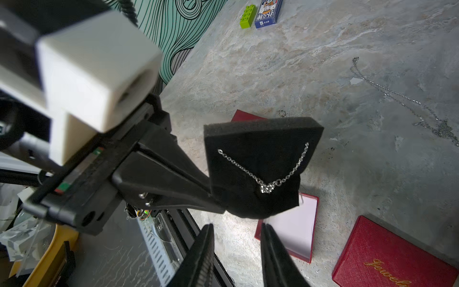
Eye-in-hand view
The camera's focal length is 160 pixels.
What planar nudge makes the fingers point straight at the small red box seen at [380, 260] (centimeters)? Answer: That's 17.1 centimeters right and 11.3 centimeters down.
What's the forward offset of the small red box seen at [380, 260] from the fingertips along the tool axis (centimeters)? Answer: 5.0 centimeters more.
